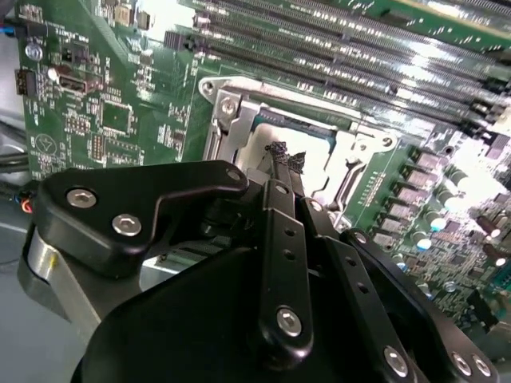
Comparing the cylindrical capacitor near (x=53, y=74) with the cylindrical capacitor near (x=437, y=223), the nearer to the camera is the cylindrical capacitor near (x=53, y=74).
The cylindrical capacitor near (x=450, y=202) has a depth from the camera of 165 mm.
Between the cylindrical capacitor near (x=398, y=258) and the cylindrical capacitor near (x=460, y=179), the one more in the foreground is the cylindrical capacitor near (x=460, y=179).
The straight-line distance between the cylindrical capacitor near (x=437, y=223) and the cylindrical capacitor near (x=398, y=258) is 33 mm.
